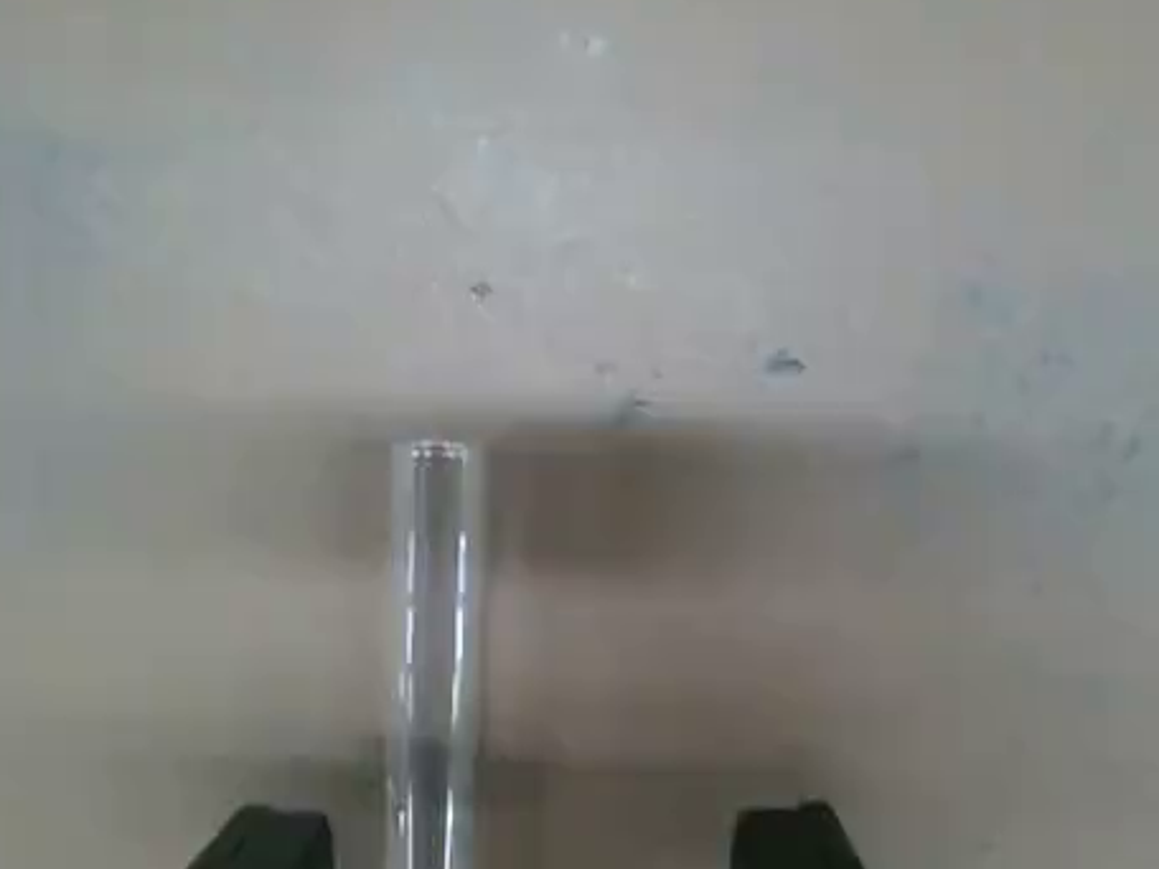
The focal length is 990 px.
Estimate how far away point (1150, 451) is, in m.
0.200
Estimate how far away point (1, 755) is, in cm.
20.5
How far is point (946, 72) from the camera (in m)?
0.188
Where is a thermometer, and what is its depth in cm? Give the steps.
Position in the image: (428, 763)
Opposite edges: (386, 779), (473, 781)
Apparent span = √((473 - 386)² + (781 - 779)²) = 87 px
True span ≈ 1.8 cm
Distance from the camera = focal length × true span / apparent span = 990 × 1.8 / 87 = 20.5 cm
